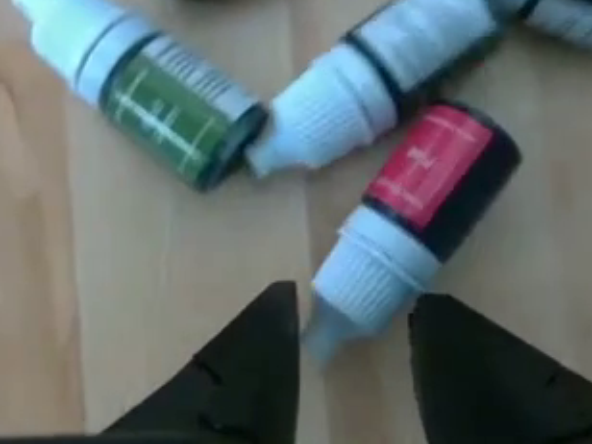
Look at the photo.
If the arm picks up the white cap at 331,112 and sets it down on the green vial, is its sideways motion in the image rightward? No
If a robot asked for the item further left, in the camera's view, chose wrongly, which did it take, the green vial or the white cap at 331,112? The white cap
